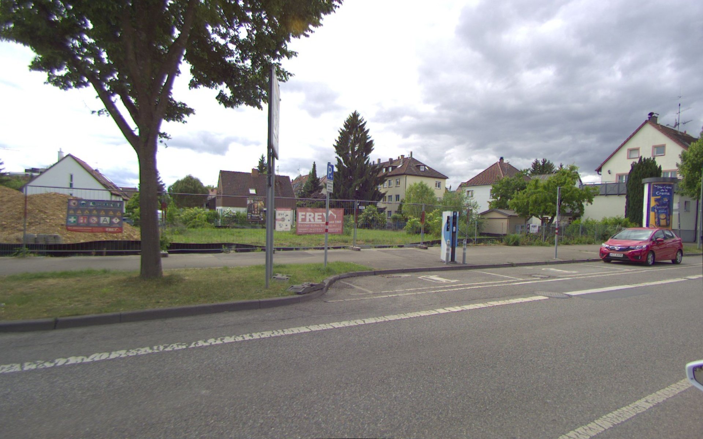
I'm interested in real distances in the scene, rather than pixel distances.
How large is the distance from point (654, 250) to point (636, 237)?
109cm

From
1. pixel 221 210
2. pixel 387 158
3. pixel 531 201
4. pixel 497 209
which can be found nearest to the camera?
pixel 531 201

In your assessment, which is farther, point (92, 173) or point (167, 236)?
point (92, 173)

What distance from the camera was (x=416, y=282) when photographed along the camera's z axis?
8.73 m

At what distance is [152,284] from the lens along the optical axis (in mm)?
6681

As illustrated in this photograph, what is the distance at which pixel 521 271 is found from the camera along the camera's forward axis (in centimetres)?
1107

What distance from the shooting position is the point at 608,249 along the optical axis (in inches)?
575

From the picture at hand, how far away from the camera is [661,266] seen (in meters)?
13.1

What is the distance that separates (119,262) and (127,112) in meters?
4.43

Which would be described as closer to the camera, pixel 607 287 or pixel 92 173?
pixel 607 287

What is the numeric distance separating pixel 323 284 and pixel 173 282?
2.99 m

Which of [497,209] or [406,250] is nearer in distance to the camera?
[406,250]

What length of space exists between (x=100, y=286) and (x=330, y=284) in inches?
169

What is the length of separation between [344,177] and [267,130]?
192ft

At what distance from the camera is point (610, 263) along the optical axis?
13819mm

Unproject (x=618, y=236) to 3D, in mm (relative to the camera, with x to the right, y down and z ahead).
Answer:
(10908, 578, 14843)

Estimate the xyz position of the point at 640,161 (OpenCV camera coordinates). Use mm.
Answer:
(23135, -4712, 29094)

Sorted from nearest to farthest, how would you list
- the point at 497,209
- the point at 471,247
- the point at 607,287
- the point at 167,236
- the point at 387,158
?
the point at 167,236 → the point at 607,287 → the point at 471,247 → the point at 497,209 → the point at 387,158

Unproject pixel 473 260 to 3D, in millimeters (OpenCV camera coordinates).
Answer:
(4129, 1288, 12504)

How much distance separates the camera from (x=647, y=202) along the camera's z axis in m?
21.6

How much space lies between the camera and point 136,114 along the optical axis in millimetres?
6586

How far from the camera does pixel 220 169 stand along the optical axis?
55.7 meters

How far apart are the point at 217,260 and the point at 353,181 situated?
49.8m
